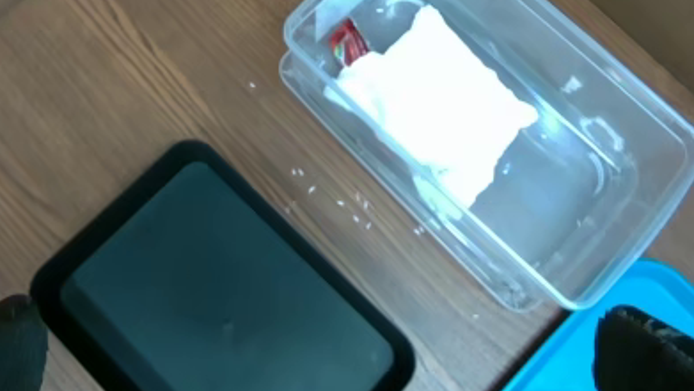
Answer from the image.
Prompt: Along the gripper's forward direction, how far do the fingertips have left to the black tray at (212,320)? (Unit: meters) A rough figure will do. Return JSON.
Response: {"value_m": 0.29}

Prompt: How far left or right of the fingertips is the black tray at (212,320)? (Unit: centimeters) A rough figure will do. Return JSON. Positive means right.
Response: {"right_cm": -9}

